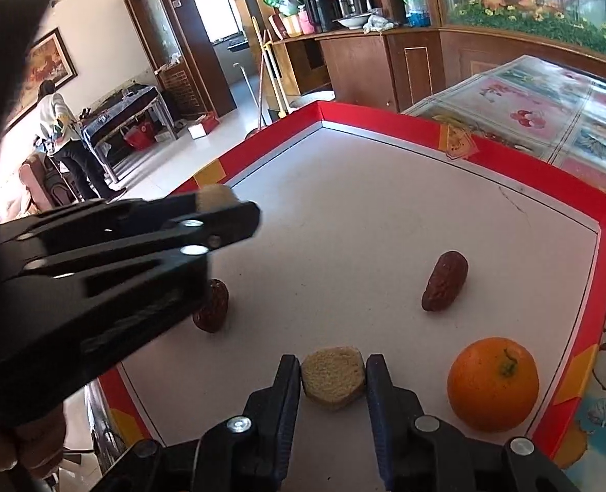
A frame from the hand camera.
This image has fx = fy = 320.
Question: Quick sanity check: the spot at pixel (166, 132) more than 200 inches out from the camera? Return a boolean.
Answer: False

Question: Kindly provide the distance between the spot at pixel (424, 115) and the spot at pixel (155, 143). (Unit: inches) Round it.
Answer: 148 inches

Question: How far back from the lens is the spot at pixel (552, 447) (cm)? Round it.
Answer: 6 centimeters

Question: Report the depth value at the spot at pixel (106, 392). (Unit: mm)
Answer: 118 millimeters

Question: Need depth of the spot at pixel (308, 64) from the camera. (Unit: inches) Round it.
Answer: 71 inches

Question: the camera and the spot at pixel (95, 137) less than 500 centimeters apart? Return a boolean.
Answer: True

